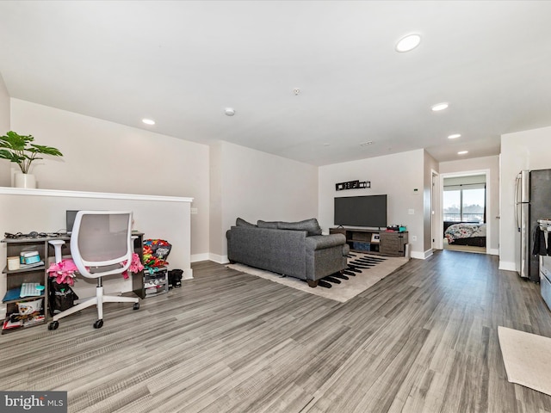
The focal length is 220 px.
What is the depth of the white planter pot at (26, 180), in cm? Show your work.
Opposite edges: (14, 180), (36, 180)
Physical span ≈ 24.6 cm
Apparent span = 36 - 14 = 22 px
Depth = focal length * physical span / apparent span = 220 * 24.6 / 22 = 246.0 cm
